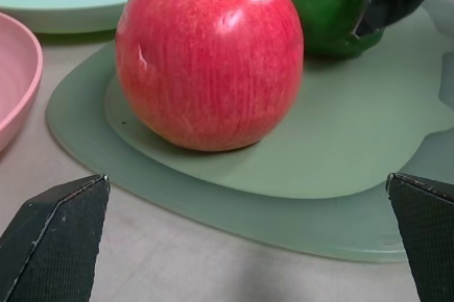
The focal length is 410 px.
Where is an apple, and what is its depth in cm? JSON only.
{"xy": [210, 44], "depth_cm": 14.0}
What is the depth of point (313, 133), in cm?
19.1
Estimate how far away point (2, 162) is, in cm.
17.3
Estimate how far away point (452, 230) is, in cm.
7.5
